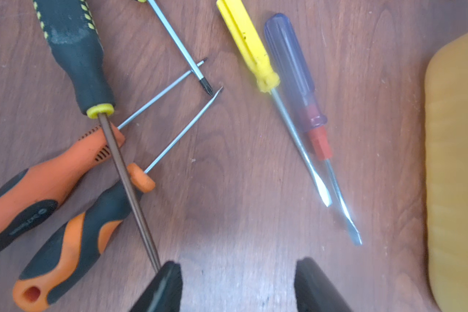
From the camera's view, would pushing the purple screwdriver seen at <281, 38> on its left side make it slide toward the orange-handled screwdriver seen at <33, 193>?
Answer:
No
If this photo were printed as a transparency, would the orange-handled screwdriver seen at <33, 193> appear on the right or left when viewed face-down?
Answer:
Right
